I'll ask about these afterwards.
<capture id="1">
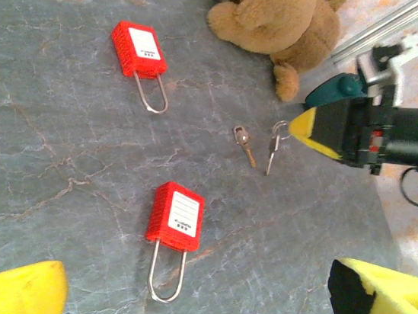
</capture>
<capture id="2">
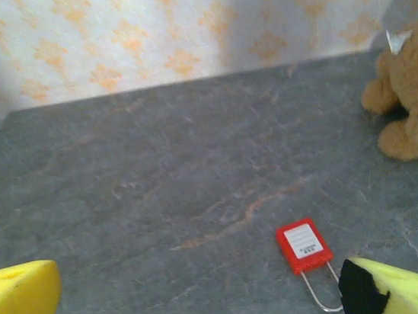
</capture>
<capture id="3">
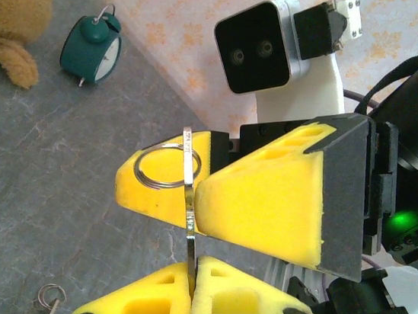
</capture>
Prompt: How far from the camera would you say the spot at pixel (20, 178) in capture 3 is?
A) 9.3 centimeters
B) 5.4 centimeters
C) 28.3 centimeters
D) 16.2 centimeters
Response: C)

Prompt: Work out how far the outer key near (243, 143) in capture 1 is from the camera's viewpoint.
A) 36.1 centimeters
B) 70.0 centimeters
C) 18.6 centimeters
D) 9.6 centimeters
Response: A)

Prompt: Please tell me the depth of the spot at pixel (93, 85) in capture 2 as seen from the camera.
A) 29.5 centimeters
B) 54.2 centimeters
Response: B)

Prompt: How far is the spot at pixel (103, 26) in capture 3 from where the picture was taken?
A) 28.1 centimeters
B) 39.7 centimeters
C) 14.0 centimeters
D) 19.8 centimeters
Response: B)

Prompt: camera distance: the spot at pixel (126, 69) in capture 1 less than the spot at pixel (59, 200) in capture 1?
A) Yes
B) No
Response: B)

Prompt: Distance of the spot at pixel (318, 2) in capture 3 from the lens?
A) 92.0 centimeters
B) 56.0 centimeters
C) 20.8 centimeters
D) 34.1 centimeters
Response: B)

